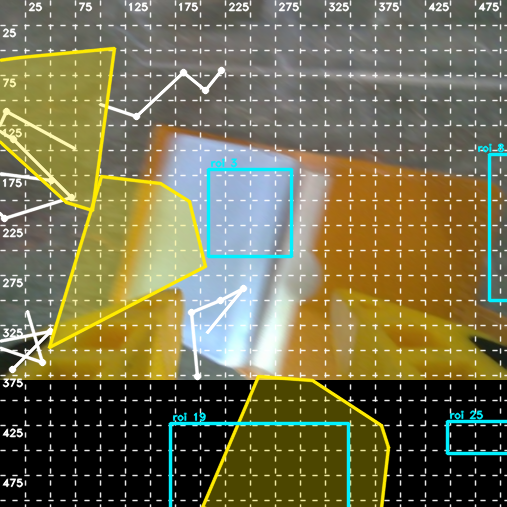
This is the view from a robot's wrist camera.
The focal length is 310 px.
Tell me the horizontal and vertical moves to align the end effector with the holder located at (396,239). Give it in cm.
right 5.4 cm, then up 0.2 cm
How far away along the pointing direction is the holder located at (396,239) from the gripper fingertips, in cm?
3.1 cm
